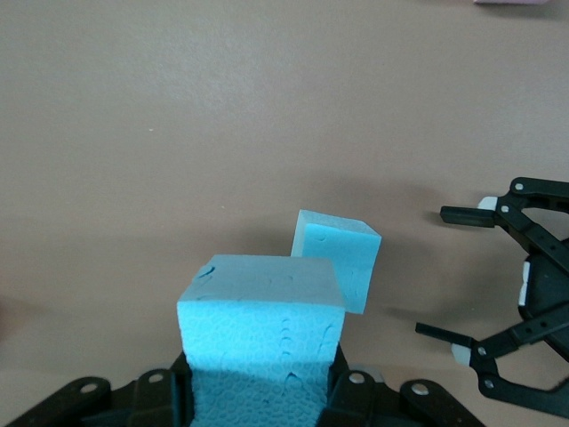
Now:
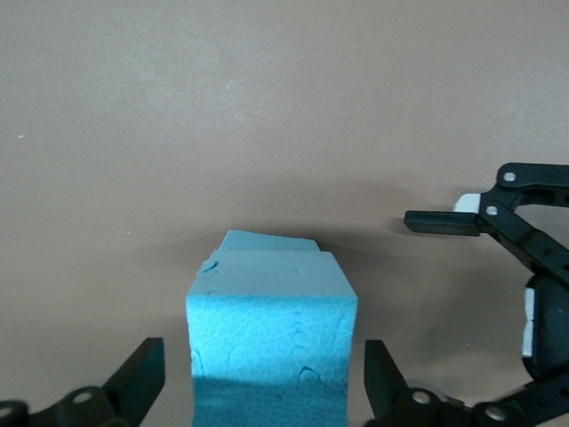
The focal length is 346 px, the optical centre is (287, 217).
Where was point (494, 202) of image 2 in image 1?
[507, 203]
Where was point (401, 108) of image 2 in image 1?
[437, 124]
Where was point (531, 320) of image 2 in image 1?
[526, 282]
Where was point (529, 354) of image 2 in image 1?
[523, 304]
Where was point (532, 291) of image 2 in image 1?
[528, 263]
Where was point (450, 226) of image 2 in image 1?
[473, 217]
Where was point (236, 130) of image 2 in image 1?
[311, 134]
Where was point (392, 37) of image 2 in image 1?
[435, 69]
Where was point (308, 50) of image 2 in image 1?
[370, 75]
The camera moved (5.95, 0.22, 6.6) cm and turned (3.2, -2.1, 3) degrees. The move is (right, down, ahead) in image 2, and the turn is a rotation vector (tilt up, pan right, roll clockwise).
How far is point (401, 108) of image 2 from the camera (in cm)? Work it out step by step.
Same point in image 1: (437, 124)
Lens distortion: small
With the camera's turn undone = (437, 124) rotated by (-3.2, 2.1, -3) degrees = (445, 135)
Shift in x = 445 − 401 = 44 px
Pixels from centre = 445 − 287 = 158 px
Depth = (focal length × move right − pixels from centre × move ahead) / shift = (346 × 5.95 − 158 × 6.6) / 44 = (2058.7 − 1042.8) / 44 = 1015.9 / 44 = 23.1 cm
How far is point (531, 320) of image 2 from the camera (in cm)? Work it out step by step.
Same point in image 1: (526, 282)
Lens distortion: small
With the camera's turn undone = (526, 282) rotated by (-3.2, 2.1, -3) degrees = (552, 291)
Shift in y = 291 − 320 = -29 px
Pixels from centre = 291 − 217 = 74 px
Depth = (focal length × move down − pixels from centre × move ahead) / shift = (346 × 0.22 − 74 × 6.6) / (-29) = (76.12 − 488.4) / (-29) = -412.28 / (-29) = 14.2 cm
